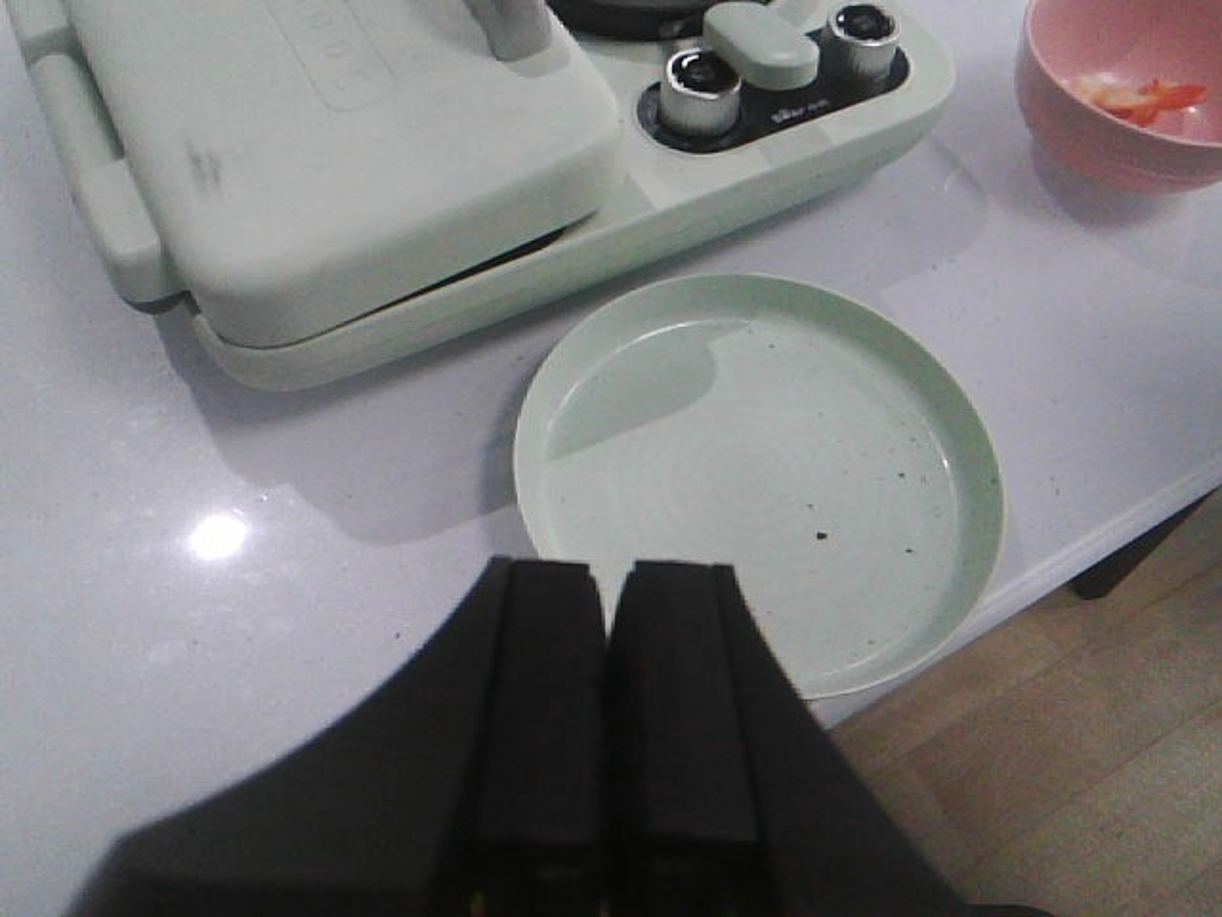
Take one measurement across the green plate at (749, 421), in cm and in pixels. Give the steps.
True size ≈ 18.3 cm
Opposite edges: (539, 371), (992, 569)
Size in the image = √((992 − 539)² + (569 − 371)²) = 494 px
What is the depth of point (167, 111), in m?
0.331
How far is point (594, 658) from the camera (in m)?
0.094
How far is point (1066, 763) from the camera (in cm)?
107.9
